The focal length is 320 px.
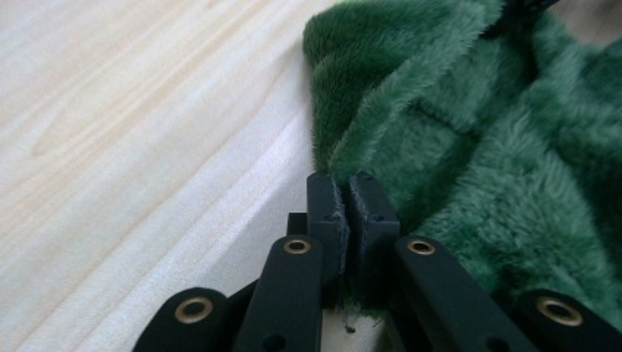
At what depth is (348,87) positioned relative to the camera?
0.344 feet

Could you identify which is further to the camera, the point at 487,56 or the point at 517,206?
the point at 487,56

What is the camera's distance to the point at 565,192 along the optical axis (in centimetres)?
8.9

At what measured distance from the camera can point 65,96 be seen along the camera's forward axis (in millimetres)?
132

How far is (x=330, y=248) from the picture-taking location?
0.076m

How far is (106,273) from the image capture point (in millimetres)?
106

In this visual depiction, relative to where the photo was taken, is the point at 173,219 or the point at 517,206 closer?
the point at 517,206

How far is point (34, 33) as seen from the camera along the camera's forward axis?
0.474 feet

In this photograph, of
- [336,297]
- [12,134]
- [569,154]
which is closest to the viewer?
[336,297]

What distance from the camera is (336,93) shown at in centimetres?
10.7

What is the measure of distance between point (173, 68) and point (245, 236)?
0.084m

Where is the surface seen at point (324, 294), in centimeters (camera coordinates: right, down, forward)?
(0.3, 2.9, 7.8)

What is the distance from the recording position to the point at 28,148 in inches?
4.80

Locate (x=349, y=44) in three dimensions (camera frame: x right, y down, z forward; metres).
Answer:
(0.013, -0.043, 0.103)

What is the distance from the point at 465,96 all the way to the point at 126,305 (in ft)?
0.453

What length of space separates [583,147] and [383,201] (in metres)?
0.071

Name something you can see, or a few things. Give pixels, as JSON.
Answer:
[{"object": "cloth", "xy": [476, 147]}]

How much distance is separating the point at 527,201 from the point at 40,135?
173 mm
